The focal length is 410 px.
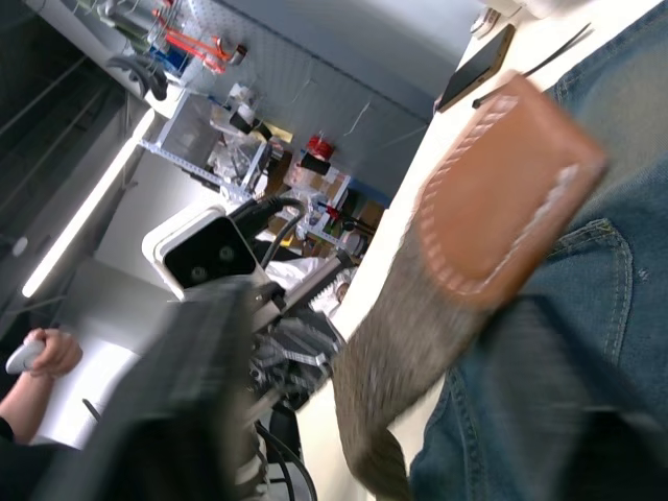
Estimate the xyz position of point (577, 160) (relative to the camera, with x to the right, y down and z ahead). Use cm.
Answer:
(3.9, -1.4, 6.5)

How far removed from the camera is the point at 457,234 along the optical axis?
0.08 m

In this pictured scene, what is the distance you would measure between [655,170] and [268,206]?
0.804 feet

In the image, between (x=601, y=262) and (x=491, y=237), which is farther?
(x=601, y=262)

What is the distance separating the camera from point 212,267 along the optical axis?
8.95 inches

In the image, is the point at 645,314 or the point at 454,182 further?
the point at 645,314

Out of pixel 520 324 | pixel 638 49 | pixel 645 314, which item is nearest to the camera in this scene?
pixel 520 324

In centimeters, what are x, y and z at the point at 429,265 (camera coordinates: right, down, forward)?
(2.1, 0.4, 9.1)

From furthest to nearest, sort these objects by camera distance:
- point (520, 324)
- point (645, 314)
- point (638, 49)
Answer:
point (638, 49) > point (645, 314) > point (520, 324)

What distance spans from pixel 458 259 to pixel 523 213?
0.055 feet

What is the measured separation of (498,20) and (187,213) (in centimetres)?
67.0

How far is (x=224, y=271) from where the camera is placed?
9.01 inches

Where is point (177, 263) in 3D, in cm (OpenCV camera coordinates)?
(-8.5, 0.9, 22.5)

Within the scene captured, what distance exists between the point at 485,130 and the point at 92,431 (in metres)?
0.09

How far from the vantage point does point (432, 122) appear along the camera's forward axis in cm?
76.1

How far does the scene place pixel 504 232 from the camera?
0.07 metres

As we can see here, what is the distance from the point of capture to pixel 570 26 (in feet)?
1.41

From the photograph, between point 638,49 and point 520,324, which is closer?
point 520,324

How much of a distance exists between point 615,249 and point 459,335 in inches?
8.78

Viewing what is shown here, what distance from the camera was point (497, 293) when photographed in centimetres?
7.7

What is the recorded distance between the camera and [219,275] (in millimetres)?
228

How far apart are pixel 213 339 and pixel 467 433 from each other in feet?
0.92

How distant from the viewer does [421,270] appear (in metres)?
0.09
